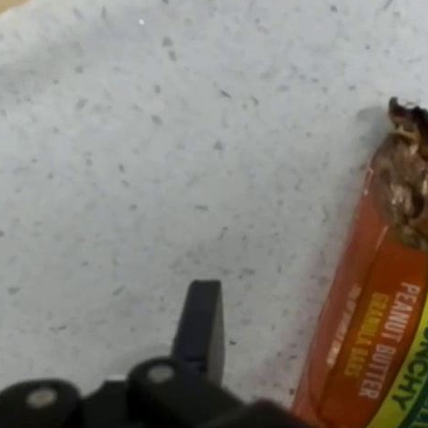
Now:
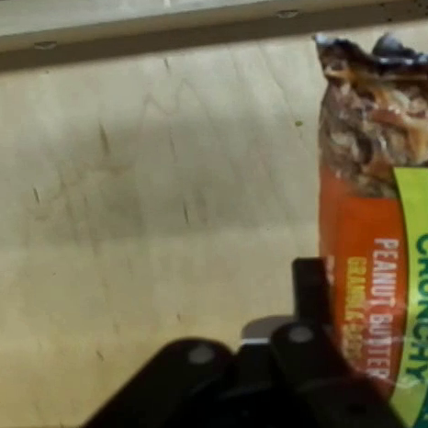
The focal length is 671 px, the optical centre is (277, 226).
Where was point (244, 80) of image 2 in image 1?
out of view
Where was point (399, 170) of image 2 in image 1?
moved
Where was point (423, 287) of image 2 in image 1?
moved
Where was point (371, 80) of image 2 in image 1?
moved
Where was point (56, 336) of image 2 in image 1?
out of view
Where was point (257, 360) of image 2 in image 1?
on the gripper
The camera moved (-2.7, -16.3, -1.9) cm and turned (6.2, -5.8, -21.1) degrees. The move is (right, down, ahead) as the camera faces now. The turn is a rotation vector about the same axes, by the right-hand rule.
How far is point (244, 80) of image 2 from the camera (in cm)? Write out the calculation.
Match in image 1: out of view, so can't triangulate
Estimated depth ~ 30.1 cm
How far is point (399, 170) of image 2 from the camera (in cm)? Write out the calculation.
Match in image 1: it moved, so can't triangulate
Estimated depth ~ 13.4 cm
